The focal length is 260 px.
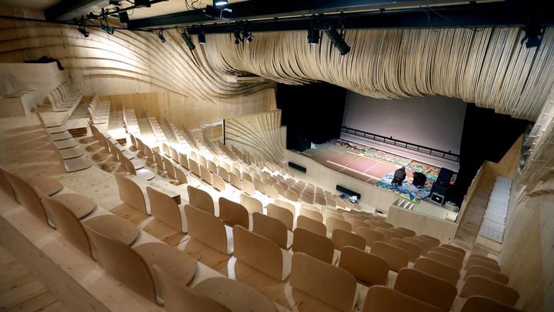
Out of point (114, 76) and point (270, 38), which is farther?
point (114, 76)

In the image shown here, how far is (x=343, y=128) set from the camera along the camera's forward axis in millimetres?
13789

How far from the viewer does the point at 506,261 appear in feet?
11.0

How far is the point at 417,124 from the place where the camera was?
1128 cm

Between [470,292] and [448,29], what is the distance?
12.7 feet

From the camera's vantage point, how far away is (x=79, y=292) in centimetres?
150

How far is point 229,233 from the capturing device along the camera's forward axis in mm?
2312

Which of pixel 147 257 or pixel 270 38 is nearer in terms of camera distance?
pixel 147 257

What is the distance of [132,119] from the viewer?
7477mm

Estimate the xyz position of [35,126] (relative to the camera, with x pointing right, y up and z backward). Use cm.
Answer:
(-404, 49, -431)

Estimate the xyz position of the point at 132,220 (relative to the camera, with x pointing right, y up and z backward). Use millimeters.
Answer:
(-1290, -578, -2301)

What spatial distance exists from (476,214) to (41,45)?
1136 centimetres

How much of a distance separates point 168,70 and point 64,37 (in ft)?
9.33

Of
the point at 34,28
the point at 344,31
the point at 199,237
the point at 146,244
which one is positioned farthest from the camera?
the point at 34,28

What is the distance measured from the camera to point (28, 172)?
2.96m

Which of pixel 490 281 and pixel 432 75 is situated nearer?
pixel 490 281

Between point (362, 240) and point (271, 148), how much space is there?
9.41 meters

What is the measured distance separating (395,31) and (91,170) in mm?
5219

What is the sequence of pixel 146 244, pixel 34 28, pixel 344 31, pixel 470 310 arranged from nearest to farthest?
pixel 470 310, pixel 146 244, pixel 344 31, pixel 34 28

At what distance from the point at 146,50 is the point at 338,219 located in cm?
840

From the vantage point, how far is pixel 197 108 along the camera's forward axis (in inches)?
396

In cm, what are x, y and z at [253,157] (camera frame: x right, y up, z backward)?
(-92, -6, -1005)

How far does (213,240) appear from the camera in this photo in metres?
1.98
